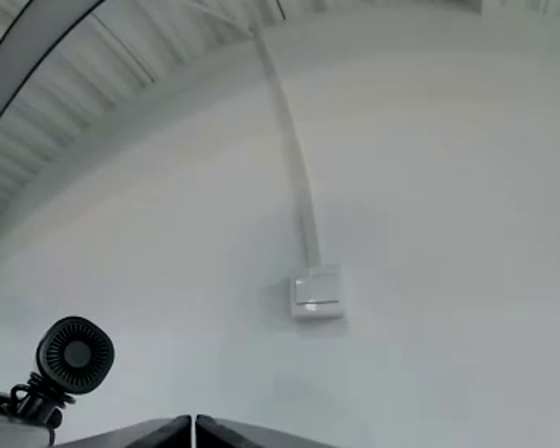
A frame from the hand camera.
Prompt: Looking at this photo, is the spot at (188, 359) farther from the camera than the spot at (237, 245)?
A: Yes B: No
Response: B

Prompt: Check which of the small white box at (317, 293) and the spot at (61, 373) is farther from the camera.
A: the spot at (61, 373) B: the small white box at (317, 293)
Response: B

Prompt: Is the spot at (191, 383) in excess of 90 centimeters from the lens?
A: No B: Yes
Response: A

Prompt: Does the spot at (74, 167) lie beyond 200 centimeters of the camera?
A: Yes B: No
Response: B

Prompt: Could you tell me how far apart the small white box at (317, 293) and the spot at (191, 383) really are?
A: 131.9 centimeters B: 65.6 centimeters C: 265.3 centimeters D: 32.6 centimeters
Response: D

